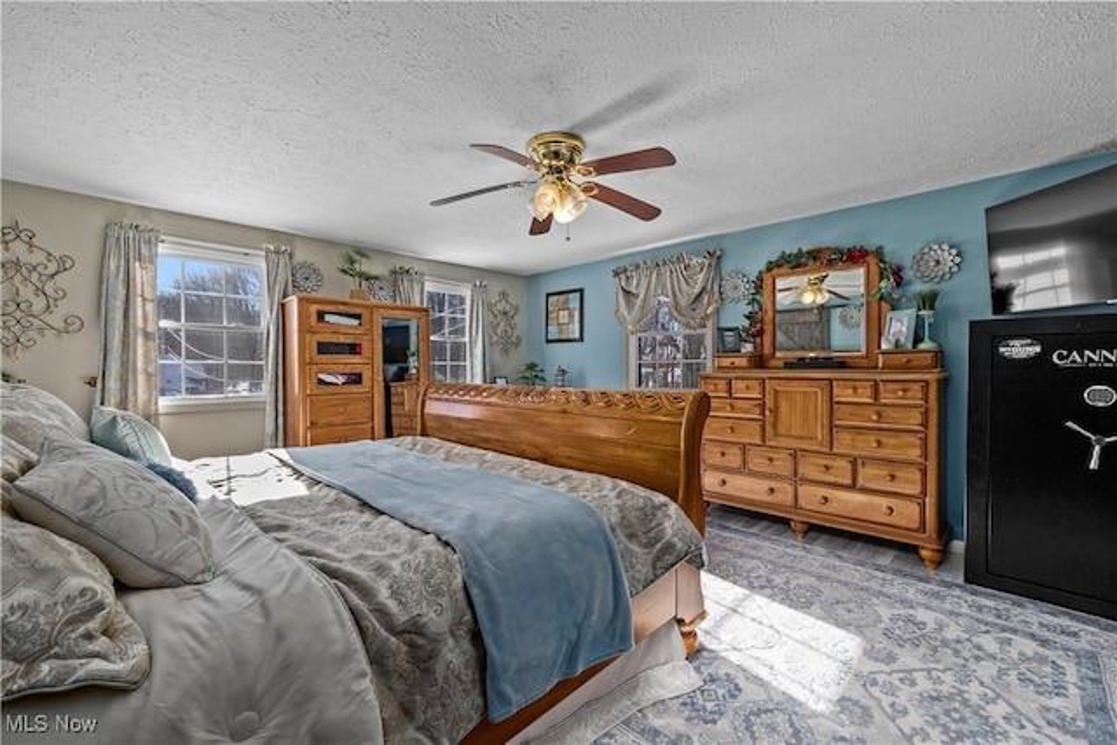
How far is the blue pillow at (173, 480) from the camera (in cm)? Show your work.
Opposite edges: (143, 462), (197, 502)
Real size: about 22.8 cm
Apparent size = sqrt((197 - 143)^2 + (502 - 462)^2) = 67 px
Focal length: about 470 px
Depth = focal length * real size / apparent size = 470 * 22.8 / 67 = 159.9 cm
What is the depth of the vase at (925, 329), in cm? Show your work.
Opposite edges: (927, 309), (927, 350)
Real size: about 27.5 cm
Apparent size = 350 - 309 = 41 px
Depth = focal length * real size / apparent size = 470 * 27.5 / 41 = 315.2 cm
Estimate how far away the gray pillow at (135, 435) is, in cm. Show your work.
Opposite edges: (89, 425), (171, 455)
Real size: about 34.9 cm
Apparent size = sqrt((171 - 89)^2 + (455 - 425)^2) = 87 px
Depth = focal length * real size / apparent size = 470 * 34.9 / 87 = 188.5 cm
